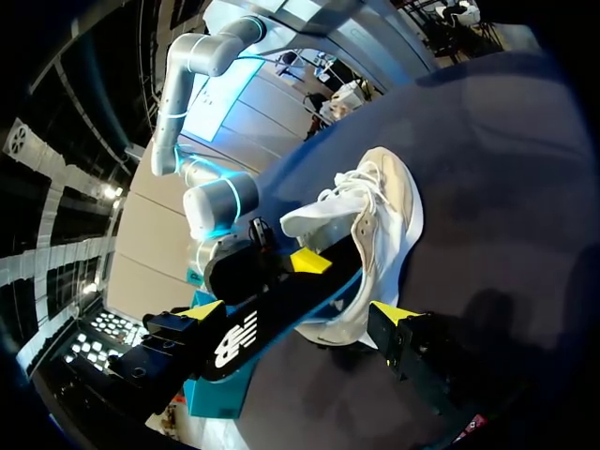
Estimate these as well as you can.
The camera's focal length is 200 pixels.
Prompt: Measure point (144, 271) to the insole seen at (272, 323), straight line.
A. 2.551 m
B. 1.495 m
Response: A

Prompt: For the log: distance between point (289, 104) and point (300, 394)?
A. 1.878 m
B. 7.645 m
C. 4.788 m
D. 2.999 m
Response: D

Prompt: Of point (144, 271) and the insole seen at (272, 323), which is a longer way from the camera?
A. the insole seen at (272, 323)
B. point (144, 271)
Response: B

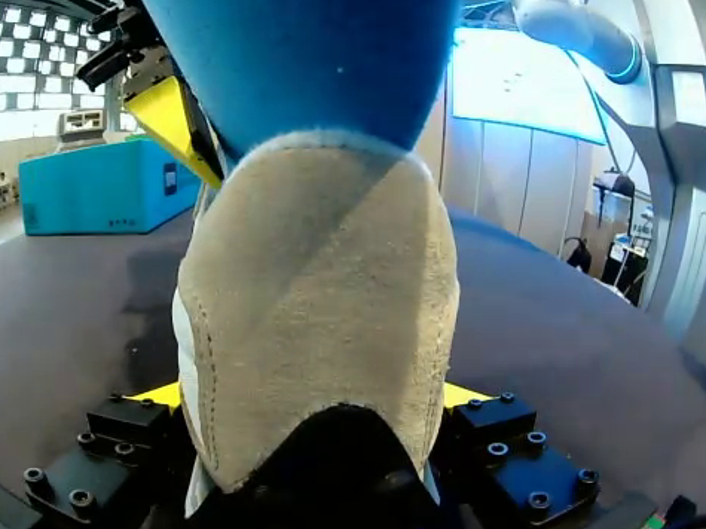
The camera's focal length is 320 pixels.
Prompt: Measure point (116, 122) to point (574, 293), straight line.
A. 2.556 m
B. 4.040 m
C. 6.385 m
D. 1.617 m
Response: C

Prompt: For the log: distance between point (454, 376) and point (512, 30)?
A. 2.235 m
B. 1.317 m
Response: A

Prompt: Of point (141, 241) and point (116, 122), which is a longer way from the camera?
A. point (116, 122)
B. point (141, 241)
Response: A

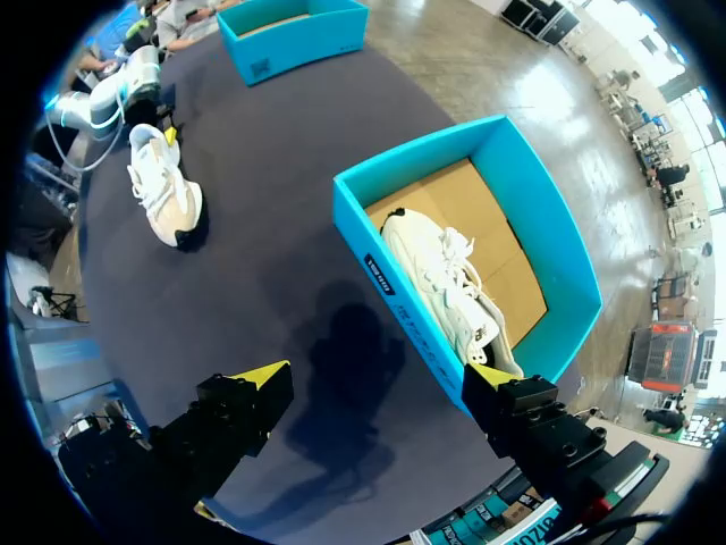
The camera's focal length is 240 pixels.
Prompt: Measure point (184, 293) to point (458, 110), straight line.
A. 1.098 m
B. 1.878 m
Response: B

Prompt: For the log: distance between point (258, 194) and point (378, 403)?
A. 1.621 m
B. 0.625 m
C. 1.007 m
D. 0.388 m
Response: D

Prompt: Of point (184, 293) and point (458, 110), which is a longer way from the camera?
A. point (458, 110)
B. point (184, 293)
Response: A

